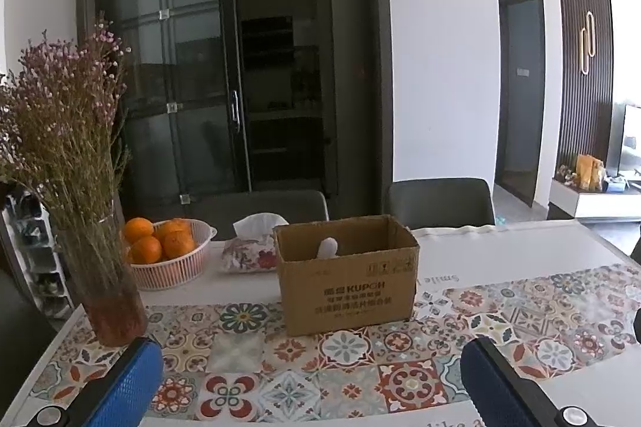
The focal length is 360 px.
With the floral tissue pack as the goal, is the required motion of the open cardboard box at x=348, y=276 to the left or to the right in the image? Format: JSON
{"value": "left"}

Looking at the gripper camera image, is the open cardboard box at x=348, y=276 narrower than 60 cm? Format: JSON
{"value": true}

